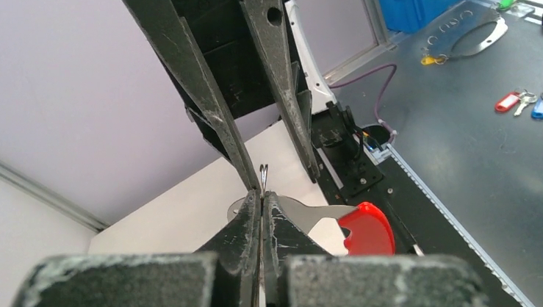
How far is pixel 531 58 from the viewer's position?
595mm

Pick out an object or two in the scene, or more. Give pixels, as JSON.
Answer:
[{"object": "keyring plate", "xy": [313, 217]}, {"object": "red band", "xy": [367, 228]}, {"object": "small wire clip", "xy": [264, 175]}]

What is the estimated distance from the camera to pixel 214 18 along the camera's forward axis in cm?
17.3

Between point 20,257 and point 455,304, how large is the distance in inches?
38.92

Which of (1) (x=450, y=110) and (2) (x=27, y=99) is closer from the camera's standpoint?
(1) (x=450, y=110)

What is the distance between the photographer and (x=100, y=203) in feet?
3.193

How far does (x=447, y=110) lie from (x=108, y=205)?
0.964 meters

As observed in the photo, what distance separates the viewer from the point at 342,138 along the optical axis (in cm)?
57.0

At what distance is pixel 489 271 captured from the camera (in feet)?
1.362

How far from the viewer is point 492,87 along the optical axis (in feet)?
1.956

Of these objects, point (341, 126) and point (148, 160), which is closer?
point (341, 126)

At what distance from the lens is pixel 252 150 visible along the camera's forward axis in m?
0.845

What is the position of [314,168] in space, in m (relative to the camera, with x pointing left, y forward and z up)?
(-0.020, 0.153, -0.007)

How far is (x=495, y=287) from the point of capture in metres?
0.402

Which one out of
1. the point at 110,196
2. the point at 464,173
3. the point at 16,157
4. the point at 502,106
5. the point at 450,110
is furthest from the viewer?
the point at 110,196

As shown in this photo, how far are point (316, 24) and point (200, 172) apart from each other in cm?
50.2

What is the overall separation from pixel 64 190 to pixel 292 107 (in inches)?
39.05

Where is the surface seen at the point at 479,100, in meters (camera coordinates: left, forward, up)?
(-0.387, 0.592, 0.098)
